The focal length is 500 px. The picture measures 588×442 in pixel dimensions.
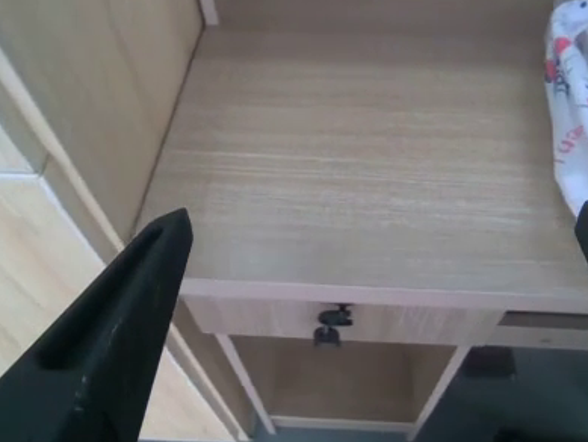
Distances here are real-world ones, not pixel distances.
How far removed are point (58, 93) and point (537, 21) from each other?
0.52m

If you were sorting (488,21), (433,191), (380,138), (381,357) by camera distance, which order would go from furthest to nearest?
1. (381,357)
2. (488,21)
3. (380,138)
4. (433,191)

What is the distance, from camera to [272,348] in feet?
3.14

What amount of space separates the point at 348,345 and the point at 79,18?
78.0cm

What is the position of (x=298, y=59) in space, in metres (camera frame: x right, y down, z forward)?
(0.006, -0.170, 0.546)

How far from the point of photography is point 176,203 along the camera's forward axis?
0.44m

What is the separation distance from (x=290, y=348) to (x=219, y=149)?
60.3 centimetres

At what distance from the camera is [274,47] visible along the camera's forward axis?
0.56 meters

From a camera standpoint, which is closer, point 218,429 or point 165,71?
point 165,71

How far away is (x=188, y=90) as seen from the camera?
1.715 feet

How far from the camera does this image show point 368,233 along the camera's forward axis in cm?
40.9

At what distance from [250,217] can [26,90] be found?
0.619 ft

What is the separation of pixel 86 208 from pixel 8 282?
0.427ft

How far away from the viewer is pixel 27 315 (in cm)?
49.3

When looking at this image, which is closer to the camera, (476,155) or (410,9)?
(476,155)

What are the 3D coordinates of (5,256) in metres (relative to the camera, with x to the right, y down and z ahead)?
(-0.218, 0.028, 0.400)

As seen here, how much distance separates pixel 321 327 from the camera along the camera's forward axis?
44.3cm

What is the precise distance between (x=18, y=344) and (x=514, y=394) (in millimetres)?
909

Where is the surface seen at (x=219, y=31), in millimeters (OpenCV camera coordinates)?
(-81, -210, 580)

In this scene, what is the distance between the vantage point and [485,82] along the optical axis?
0.51 m

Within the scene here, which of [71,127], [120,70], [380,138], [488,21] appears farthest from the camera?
[488,21]

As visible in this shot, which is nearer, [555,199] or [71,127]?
[71,127]

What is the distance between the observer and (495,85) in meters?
0.51
